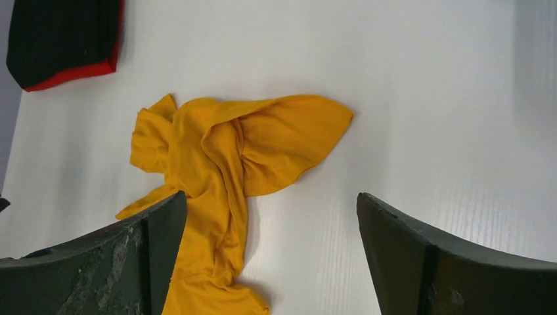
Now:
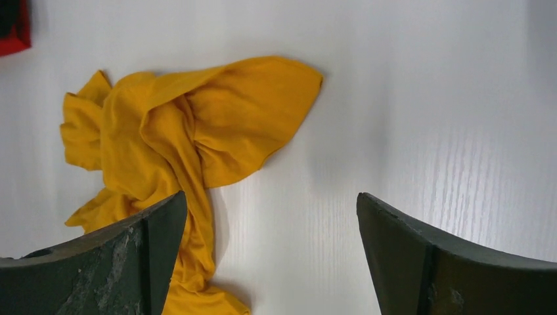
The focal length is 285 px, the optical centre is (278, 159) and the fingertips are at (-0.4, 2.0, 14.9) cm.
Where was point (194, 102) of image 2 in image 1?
[245, 125]
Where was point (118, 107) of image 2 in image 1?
[185, 122]
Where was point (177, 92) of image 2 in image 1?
[234, 115]
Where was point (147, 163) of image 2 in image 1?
[203, 167]
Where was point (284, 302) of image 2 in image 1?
[302, 302]
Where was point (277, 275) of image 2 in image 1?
[298, 277]
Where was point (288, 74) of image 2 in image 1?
[325, 110]
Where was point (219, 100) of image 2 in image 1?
[265, 125]
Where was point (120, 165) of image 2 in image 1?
[182, 166]
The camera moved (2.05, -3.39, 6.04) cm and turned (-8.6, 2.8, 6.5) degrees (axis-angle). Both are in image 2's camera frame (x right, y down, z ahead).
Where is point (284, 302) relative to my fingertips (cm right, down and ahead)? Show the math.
Same point in image 1: (302, 302)
Lens distortion: small
Without the rotation = (302, 302) rotated by (8.6, -2.8, -6.5) degrees = (300, 249)
Parallax in y = 249 - 302 = -53 px
Pixels from centre = 249 - 159 = 90 px
Depth = (focal length · move down - pixels from centre · move ahead) / parallax = (285 · (-3.39) - 90 · 6.04) / (-53) = (-966.15 - 543.6) / (-53) = -1509.75 / (-53) = 28.5 cm
Right of the camera = (x - centre x) · depth / focal length = (284 - 278) · 28.5 / 285 = 0.6 cm
Down from the camera = (y - centre y) · depth / focal length = (302 - 159) · 28.5 / 285 = 14.3 cm
From the fingertips = (right, down, depth) - fingertips = (0.6, 14.3, 28.5) - (-0.4, 2.0, 14.9) = (1.0, 12.3, 13.6) cm
Between the fingers? no
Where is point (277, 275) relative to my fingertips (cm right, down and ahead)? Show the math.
Same point in image 1: (298, 277)
Lens distortion: small
Without the rotation = (298, 277) rotated by (8.6, -2.8, -6.5) degrees = (294, 227)
Parallax in y = 227 - 275 = -48 px
Pixels from centre = 227 - 159 = 68 px
Depth = (focal length · move down - pixels from centre · move ahead) / parallax = (285 · (-3.39) - 68 · 6.04) / (-48) = (-966.15 - 410.72) / (-48) = -1376.87 / (-48) = 28.7 cm
Right of the camera ≈ -0.1 cm
Down from the camera ≈ 11.9 cm
From the fingertips = (right, down, depth) - fingertips = (-0.1, 11.9, 28.7) - (-0.4, 2.0, 14.9) = (0.3, 9.9, 13.8) cm
Between the fingers? no
